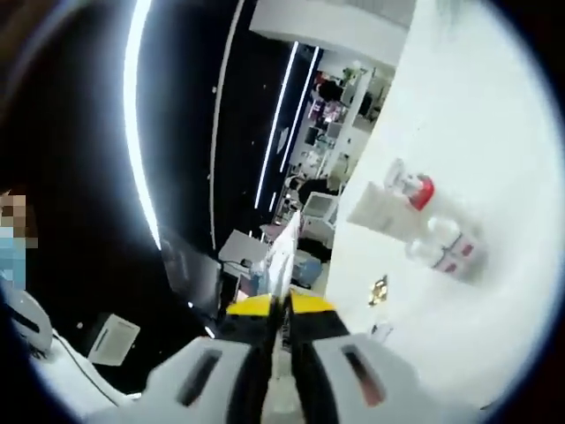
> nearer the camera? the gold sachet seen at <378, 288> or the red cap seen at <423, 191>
the red cap
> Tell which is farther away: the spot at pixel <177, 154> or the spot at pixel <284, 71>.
the spot at pixel <284, 71>
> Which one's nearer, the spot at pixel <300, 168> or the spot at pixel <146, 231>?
the spot at pixel <146, 231>
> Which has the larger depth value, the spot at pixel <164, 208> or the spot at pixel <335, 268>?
the spot at pixel <164, 208>
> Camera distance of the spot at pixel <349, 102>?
2.92 m
